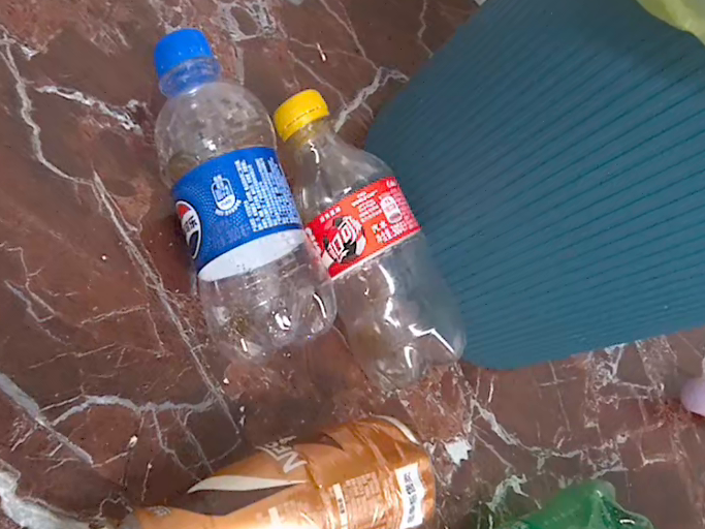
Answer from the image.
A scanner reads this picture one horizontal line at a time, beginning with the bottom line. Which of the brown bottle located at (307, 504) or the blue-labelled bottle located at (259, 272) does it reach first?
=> the brown bottle
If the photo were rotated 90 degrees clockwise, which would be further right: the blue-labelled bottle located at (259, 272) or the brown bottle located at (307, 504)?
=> the blue-labelled bottle
